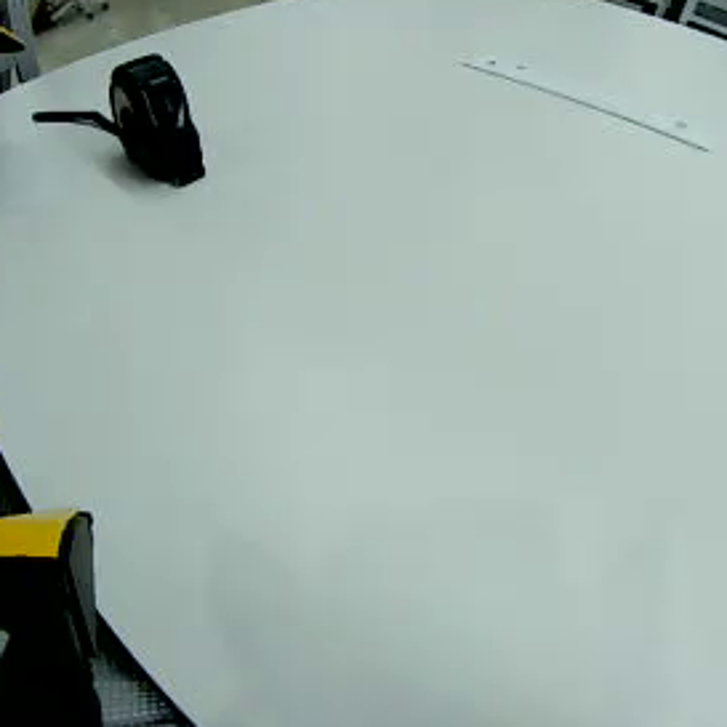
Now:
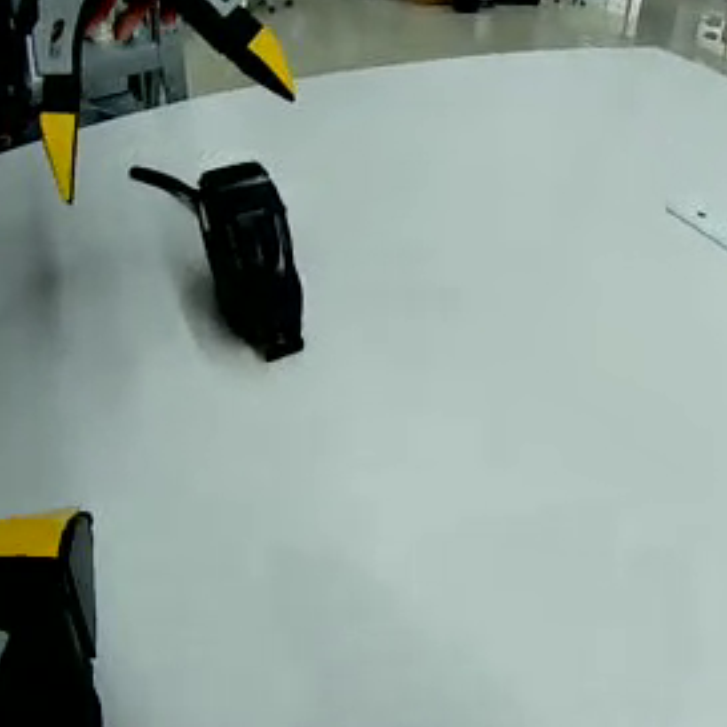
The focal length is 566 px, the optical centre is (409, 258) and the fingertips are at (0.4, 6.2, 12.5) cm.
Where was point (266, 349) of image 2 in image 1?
[175, 181]
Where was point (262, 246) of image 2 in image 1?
[170, 100]
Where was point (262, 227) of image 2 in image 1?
[169, 86]
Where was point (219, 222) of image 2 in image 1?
[135, 92]
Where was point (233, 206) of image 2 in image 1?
[144, 77]
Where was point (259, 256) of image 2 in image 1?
[169, 107]
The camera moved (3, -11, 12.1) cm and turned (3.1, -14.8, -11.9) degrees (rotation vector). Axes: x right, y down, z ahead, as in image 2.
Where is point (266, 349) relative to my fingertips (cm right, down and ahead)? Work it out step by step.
In image 1: (175, 181)
Lens distortion: too large to triangulate
Estimated depth ≈ 30.9 cm
Right of the camera ≈ -8.1 cm
Down from the camera ≈ 5.2 cm
From the fingertips = (right, down, depth) - fingertips = (-8.1, 5.2, 30.9) - (0.4, 6.2, 12.5) = (-8.5, -1.0, 18.4) cm
Between the fingers? no
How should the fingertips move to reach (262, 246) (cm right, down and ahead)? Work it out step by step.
In image 1: (170, 100)
Lens distortion: too large to triangulate
Estimated depth ≈ 30.6 cm
Right of the camera ≈ -8.2 cm
Down from the camera ≈ -0.6 cm
From the fingertips = (right, down, depth) - fingertips = (-8.2, -0.6, 30.6) - (0.4, 6.2, 12.5) = (-8.6, -6.8, 18.1) cm
Between the fingers? no
